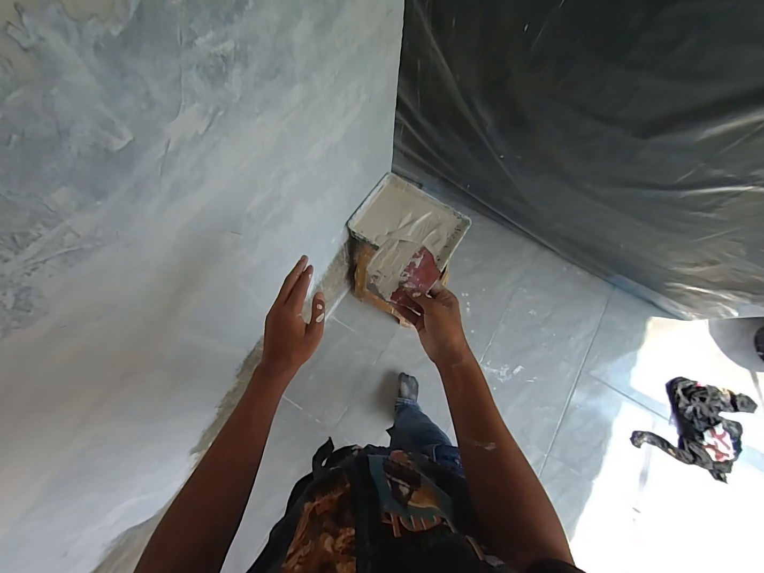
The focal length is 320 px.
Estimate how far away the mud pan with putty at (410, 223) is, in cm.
112.1
